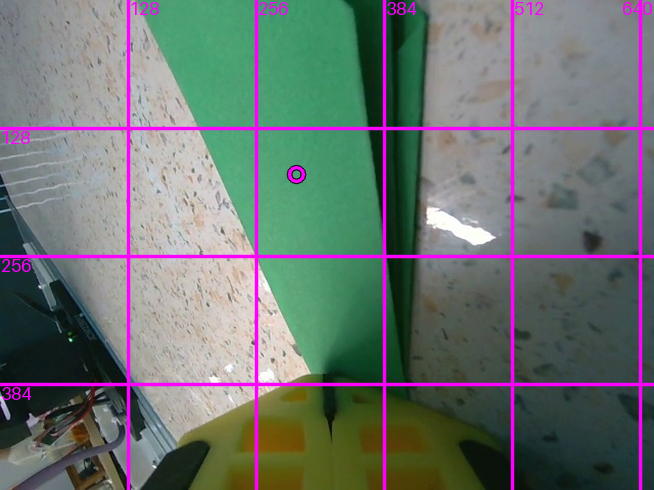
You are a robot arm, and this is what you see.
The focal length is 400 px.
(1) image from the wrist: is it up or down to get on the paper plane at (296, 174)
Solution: up
